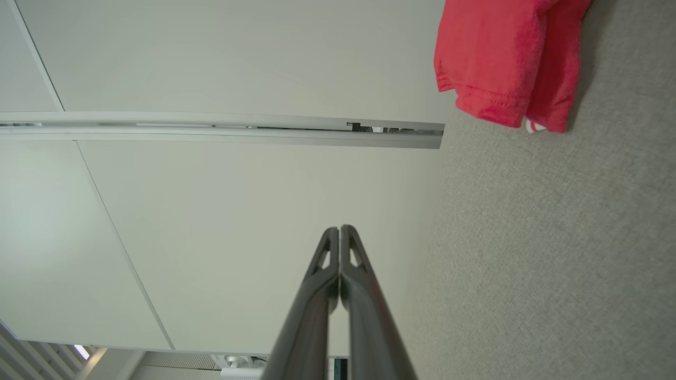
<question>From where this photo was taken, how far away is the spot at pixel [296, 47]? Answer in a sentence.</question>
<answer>The distance from the camera to the spot at pixel [296, 47] is 0.473 m.</answer>
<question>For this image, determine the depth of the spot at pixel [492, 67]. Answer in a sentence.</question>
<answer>The image puts the spot at pixel [492, 67] at a depth of 0.164 m.</answer>
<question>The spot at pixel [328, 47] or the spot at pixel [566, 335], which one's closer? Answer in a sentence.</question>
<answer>Comparing the spot at pixel [566, 335] and the spot at pixel [328, 47], the smaller distance from the camera belongs to the spot at pixel [566, 335].</answer>
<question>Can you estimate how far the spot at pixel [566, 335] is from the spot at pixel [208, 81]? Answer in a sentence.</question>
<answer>The distance separating the spot at pixel [208, 81] and the spot at pixel [566, 335] is roughly 0.610 m.</answer>
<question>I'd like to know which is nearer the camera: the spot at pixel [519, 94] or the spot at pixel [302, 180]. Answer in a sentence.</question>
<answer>Of the spot at pixel [519, 94] and the spot at pixel [302, 180], the lower depth value goes to the spot at pixel [519, 94].</answer>
